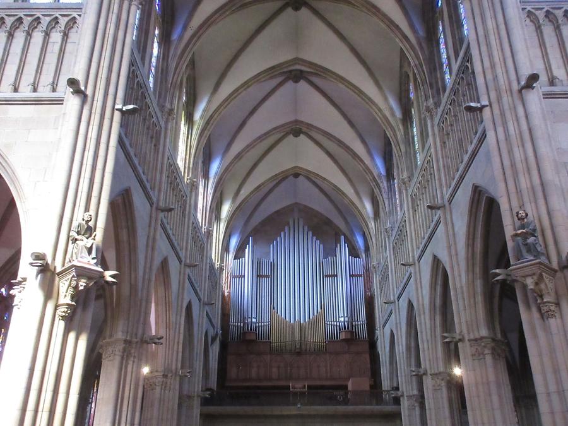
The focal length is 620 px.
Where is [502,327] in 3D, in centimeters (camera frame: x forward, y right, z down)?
(2131, 746, 392)

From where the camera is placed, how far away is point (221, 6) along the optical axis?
19.9m

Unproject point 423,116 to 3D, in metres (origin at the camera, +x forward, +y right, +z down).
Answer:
(20.08, 4.50, -3.10)

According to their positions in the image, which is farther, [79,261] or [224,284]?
[224,284]

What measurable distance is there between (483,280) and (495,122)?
445cm

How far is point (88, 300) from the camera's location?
35.6 ft

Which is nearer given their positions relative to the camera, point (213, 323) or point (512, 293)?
point (512, 293)

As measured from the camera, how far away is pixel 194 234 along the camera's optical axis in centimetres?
2327

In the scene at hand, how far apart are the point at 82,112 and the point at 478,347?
9932mm

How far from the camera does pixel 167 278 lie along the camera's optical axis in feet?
61.4

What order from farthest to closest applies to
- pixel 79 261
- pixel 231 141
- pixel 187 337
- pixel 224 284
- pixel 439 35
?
pixel 224 284 > pixel 231 141 > pixel 187 337 > pixel 439 35 > pixel 79 261

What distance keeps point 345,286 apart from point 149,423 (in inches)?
665

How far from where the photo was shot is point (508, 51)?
12383 mm

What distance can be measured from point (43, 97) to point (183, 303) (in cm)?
944

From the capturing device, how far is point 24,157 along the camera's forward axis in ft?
39.4

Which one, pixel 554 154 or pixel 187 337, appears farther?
pixel 187 337

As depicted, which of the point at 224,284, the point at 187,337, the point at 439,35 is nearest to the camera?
the point at 439,35

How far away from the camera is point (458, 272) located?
608 inches

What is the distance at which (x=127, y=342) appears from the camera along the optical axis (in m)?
14.2

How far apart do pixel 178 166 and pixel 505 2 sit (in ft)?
36.8

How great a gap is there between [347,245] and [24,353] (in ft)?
85.2

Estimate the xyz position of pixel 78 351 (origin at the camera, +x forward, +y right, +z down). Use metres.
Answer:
(10.44, -3.43, 2.31)

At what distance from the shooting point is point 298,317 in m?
31.9
